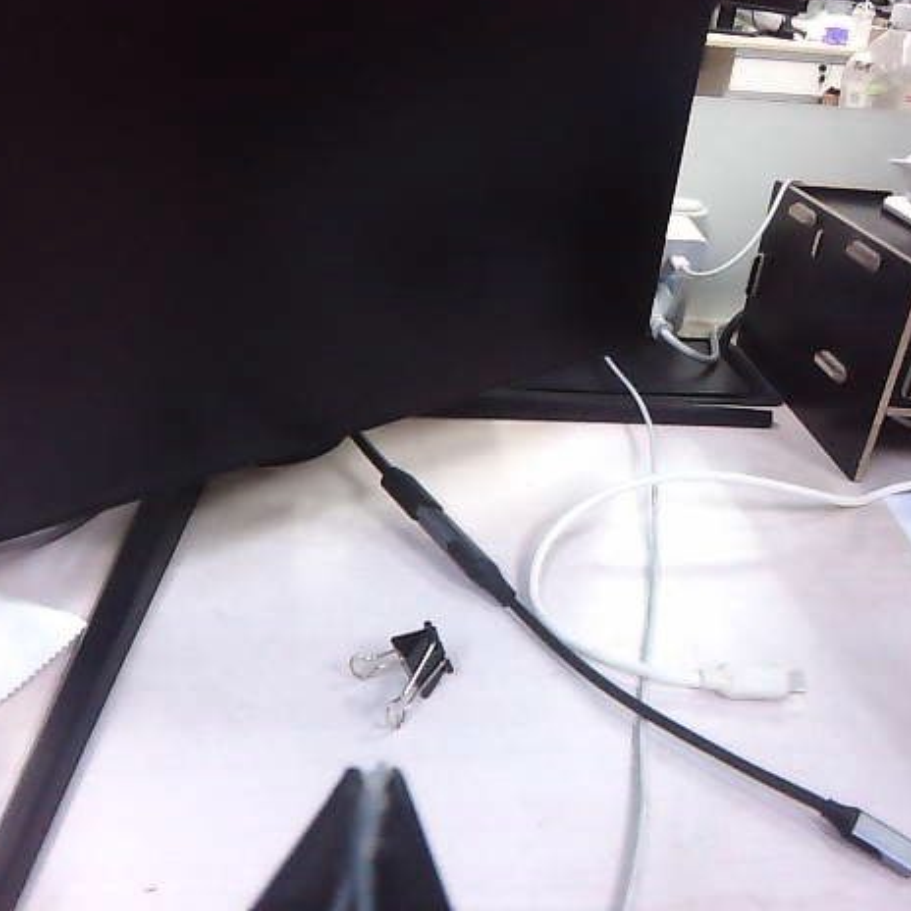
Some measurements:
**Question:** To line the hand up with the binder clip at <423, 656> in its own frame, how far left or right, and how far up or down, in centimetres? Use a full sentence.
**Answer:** Move the gripper 0.7 centimeters to the left and 14.2 centimeters down.

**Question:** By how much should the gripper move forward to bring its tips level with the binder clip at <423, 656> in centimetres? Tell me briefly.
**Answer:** 17.6 centimeters in the pointing direction.

